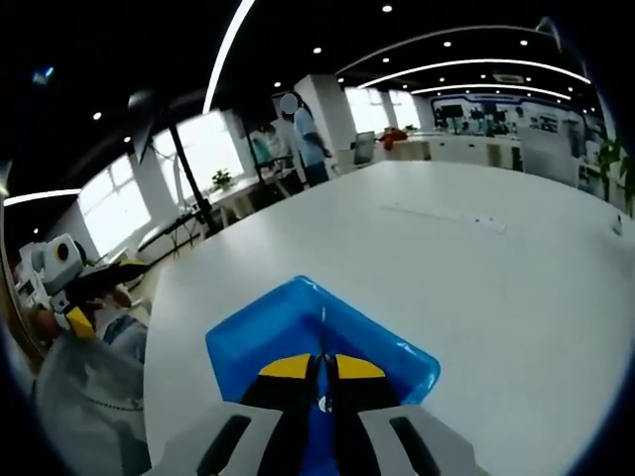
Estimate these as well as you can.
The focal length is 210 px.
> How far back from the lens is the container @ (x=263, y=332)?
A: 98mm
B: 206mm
B
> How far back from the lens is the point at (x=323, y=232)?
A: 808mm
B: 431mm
B
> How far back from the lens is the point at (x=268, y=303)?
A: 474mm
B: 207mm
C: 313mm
B
